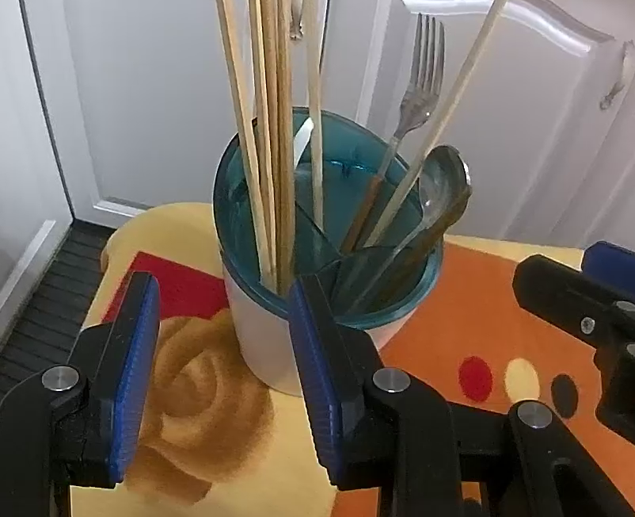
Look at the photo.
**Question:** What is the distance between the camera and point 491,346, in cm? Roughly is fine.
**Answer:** 36 cm

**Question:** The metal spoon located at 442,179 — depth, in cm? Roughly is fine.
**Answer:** 25 cm

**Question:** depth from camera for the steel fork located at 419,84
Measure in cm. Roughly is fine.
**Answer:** 26 cm

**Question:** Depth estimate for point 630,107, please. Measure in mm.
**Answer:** 584 mm

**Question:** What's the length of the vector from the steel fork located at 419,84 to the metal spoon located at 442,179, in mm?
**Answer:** 57 mm

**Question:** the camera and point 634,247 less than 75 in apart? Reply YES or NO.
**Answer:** YES

